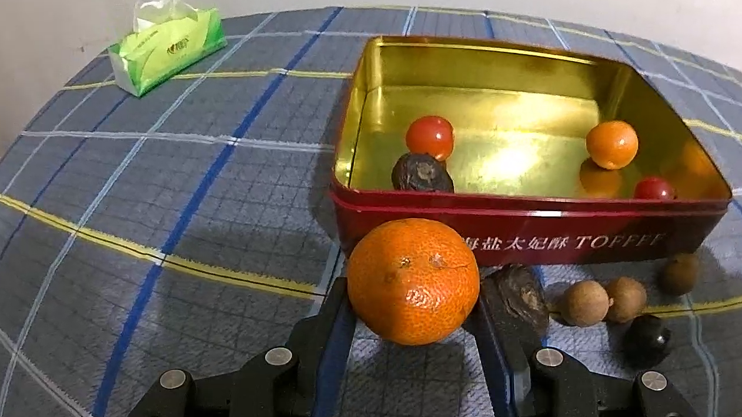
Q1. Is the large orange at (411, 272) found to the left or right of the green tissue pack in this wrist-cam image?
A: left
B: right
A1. B

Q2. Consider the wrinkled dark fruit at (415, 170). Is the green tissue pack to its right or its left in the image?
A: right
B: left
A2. B

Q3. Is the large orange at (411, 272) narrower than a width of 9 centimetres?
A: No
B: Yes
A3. B

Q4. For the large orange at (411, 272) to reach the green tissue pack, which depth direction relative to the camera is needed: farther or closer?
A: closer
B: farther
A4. B

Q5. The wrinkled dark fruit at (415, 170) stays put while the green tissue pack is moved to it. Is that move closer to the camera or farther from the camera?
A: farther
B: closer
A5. B

